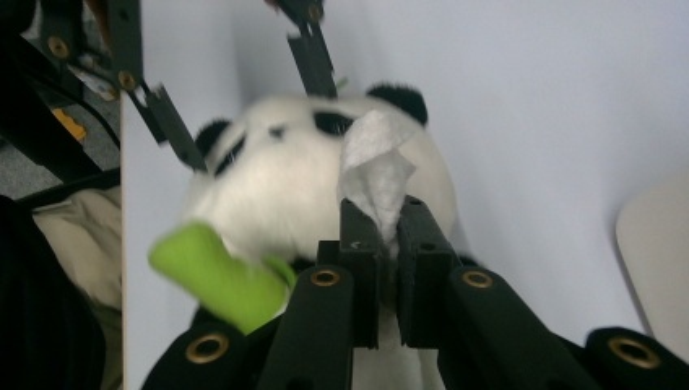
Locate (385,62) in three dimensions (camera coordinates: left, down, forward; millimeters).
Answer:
(-34, -108, 286)

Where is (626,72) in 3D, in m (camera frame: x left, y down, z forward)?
(-0.220, -0.096, 0.273)

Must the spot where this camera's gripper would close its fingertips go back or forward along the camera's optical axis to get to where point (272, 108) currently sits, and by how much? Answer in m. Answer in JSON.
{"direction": "forward", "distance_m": 0.041}

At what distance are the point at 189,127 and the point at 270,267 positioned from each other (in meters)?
0.217

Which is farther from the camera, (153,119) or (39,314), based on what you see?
(39,314)

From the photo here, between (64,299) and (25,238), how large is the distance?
0.068 m

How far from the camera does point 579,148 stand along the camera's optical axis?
9.90 inches

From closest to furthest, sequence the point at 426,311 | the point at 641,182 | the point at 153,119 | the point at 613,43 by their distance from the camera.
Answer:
the point at 426,311
the point at 153,119
the point at 641,182
the point at 613,43

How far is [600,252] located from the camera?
0.737ft

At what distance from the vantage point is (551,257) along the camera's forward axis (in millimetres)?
225

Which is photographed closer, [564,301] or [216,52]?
[564,301]

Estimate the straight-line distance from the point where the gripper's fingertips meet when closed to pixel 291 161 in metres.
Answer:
0.033

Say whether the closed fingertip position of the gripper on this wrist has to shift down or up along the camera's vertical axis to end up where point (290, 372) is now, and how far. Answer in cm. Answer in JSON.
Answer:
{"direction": "down", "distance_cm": 1.7}

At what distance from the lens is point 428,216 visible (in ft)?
0.297

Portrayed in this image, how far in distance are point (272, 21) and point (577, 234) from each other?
291 mm

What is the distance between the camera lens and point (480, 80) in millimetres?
276

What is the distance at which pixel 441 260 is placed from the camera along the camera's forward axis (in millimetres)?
73

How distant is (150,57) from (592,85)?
0.360m

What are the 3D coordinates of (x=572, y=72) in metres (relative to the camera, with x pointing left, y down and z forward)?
(-0.180, -0.097, 0.275)

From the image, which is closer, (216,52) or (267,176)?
(267,176)

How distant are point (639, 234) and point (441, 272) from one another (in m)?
0.197

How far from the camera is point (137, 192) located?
25.5 centimetres

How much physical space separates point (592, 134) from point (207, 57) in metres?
0.308

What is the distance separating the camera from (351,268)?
7.5 centimetres

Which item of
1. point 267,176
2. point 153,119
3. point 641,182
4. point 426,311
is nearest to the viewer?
point 426,311

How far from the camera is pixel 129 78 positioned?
0.474 feet

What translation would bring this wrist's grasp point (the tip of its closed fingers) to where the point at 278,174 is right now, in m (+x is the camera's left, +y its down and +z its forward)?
(0.032, -0.014, 0.013)
